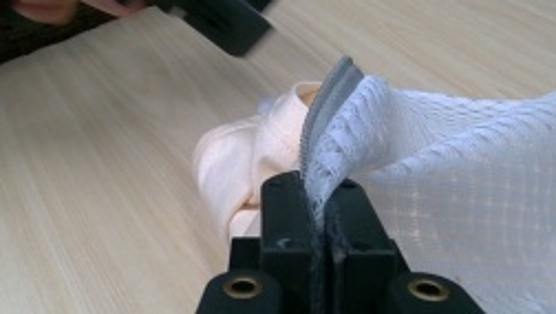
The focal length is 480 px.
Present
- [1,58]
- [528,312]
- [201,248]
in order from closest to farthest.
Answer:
[528,312]
[201,248]
[1,58]

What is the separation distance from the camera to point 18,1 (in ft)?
0.79

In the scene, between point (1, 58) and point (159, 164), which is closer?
point (159, 164)

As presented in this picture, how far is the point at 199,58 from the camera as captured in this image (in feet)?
1.15

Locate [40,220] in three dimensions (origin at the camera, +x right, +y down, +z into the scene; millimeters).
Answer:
(-131, 35, 258)

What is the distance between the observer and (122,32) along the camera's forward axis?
0.38 meters

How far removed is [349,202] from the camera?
0.09 meters

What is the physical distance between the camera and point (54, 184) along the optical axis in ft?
0.90

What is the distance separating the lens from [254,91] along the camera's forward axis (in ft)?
1.06

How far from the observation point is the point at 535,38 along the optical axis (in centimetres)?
35.7

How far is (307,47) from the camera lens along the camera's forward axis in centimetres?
35.7

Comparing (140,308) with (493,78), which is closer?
(140,308)

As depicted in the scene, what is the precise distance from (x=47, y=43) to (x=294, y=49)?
19.2 cm

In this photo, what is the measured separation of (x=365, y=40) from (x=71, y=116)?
21.5 cm

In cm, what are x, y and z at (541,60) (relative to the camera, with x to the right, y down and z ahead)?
(18.1, -6.6, 33.9)

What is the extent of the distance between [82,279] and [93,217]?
38 mm

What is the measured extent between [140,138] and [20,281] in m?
0.11
